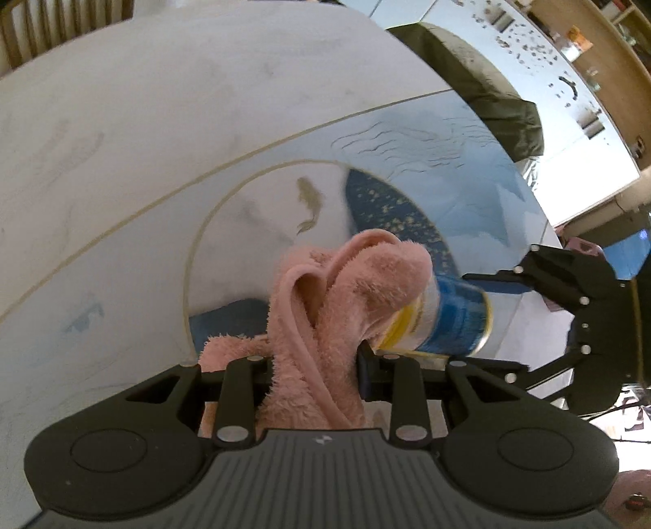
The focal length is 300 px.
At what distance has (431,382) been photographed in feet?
0.308

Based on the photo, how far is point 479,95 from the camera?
55.5 centimetres

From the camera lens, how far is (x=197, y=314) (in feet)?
0.601

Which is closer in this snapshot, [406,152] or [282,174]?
[282,174]

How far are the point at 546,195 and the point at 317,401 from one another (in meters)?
2.198

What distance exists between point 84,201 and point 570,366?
1.190 feet

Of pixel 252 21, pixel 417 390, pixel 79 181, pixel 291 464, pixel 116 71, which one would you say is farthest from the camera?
pixel 252 21

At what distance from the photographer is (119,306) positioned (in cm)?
16.3

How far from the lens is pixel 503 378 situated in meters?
0.169

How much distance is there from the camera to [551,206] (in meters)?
1.604

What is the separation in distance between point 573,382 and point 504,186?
34.5cm

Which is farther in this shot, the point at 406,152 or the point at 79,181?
the point at 406,152

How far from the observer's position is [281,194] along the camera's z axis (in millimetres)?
235

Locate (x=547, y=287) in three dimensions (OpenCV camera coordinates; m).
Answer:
(0.174, 0.011, 0.189)

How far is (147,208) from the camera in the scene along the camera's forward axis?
0.621ft

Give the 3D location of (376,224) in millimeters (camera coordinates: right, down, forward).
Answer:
(48, -43, 263)

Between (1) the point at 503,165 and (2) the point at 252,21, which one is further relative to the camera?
(1) the point at 503,165

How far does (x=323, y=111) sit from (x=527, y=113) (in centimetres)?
55.5

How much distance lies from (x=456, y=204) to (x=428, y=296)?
193 millimetres

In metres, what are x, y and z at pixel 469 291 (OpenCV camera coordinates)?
(0.103, 0.013, 0.196)

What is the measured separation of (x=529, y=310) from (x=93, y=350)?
449 mm

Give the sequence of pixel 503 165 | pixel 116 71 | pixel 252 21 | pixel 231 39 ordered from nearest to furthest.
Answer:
pixel 116 71 < pixel 231 39 < pixel 252 21 < pixel 503 165

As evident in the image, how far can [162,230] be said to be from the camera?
190 mm
